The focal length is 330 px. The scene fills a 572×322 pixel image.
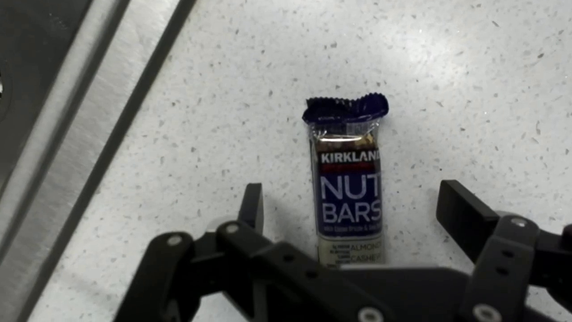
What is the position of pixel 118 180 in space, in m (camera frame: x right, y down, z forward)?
(-0.099, 0.013, 0.190)

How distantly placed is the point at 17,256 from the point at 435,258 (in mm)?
248

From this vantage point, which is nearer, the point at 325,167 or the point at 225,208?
the point at 325,167

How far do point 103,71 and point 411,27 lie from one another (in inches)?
6.47

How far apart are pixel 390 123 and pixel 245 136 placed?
0.08 meters

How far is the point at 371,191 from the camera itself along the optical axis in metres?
0.16

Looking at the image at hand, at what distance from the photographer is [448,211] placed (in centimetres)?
15.2

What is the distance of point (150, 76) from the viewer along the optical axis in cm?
17.9

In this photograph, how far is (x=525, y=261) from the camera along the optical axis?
8.6cm

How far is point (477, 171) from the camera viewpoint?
17.7 centimetres

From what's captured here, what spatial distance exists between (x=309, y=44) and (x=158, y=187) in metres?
0.12

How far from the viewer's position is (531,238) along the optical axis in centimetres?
10.3

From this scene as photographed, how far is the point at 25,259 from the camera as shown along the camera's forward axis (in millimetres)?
197

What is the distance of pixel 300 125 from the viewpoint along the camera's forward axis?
17.9cm

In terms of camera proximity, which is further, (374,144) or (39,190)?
(39,190)

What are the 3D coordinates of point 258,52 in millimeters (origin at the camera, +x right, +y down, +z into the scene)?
(-16, -56, 174)

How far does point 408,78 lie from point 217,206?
126mm

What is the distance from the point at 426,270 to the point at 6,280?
24.3 cm

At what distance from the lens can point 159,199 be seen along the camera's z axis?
0.19 m

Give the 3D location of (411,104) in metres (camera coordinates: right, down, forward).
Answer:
(0.065, -0.028, 0.174)
